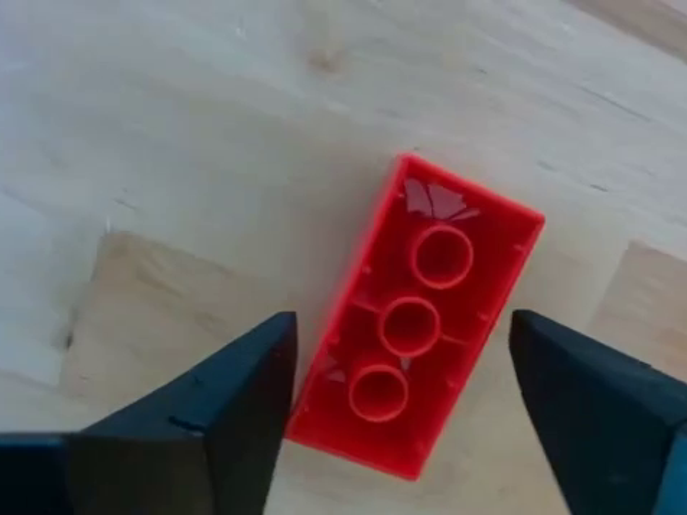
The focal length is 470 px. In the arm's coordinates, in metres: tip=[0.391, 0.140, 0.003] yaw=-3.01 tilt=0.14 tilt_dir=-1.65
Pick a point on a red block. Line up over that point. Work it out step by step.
Red block: pixel (452, 235)
Where the gripper would land: (416, 336)
Error right in the picture: about 0.005 m
Error up in the picture: about 0.026 m
Picture right, in the arm's axes = (cos(yaw), sin(yaw)) = (cos(-3.01), sin(-3.01)) = (-0.991, -0.131)
Picture up, in the arm's axes = (-sin(yaw), cos(yaw)) = (0.131, -0.991)
Move = error right * picture right + error up * picture up = 0.005 * (-0.991, -0.131) + 0.026 * (0.131, -0.991) = (-0.002, -0.026) m
New position = tip + move = (0.391, 0.140) + (-0.002, -0.026) = (0.389, 0.114) m
Distance to move = sqrt((-0.002)^2 + (-0.026)^2) = 0.026 m
Lined up before the move (within 0.02 m)? 0.026 >= 0.02, so no
